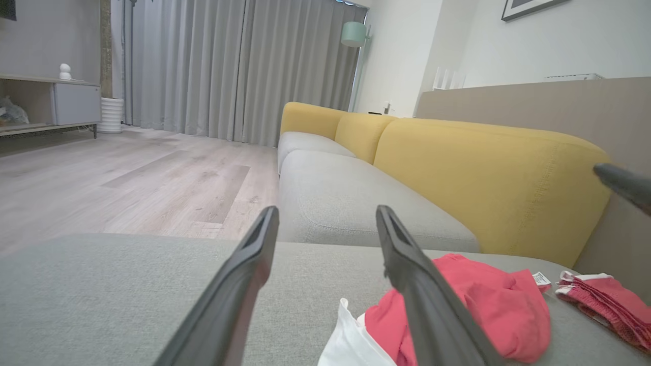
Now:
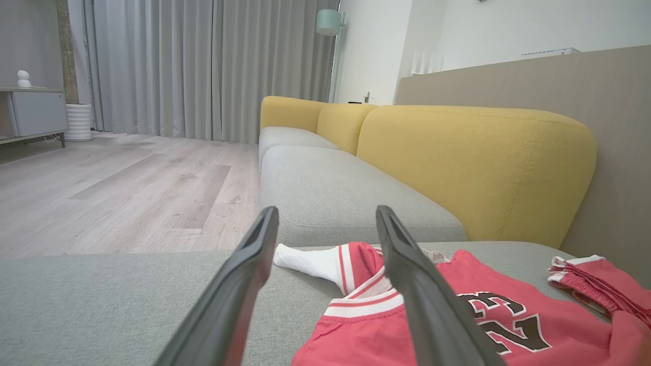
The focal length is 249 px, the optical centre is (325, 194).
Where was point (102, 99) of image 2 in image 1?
[134, 95]
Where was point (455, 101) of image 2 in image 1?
[476, 118]
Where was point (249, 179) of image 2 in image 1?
[267, 180]
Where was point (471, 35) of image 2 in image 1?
[494, 54]
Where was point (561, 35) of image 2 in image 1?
[585, 60]
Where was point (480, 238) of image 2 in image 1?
[493, 252]
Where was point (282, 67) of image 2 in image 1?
[305, 75]
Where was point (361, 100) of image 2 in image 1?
[381, 111]
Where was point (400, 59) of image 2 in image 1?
[422, 74]
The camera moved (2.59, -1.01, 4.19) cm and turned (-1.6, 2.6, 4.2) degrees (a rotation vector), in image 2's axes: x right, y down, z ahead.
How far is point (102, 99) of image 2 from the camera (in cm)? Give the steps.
In image 1: (134, 95)
Lens distortion: too large to triangulate
Depth: about 281.3 cm
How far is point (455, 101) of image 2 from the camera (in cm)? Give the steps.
In image 1: (476, 118)
Lens distortion: small
With the camera's turn undone = (476, 118) rotated by (1.6, -2.6, -4.2) degrees = (456, 102)
Disparity in x = 456 - 455 = 1 px, too small to triangulate
Depth: about 126.2 cm
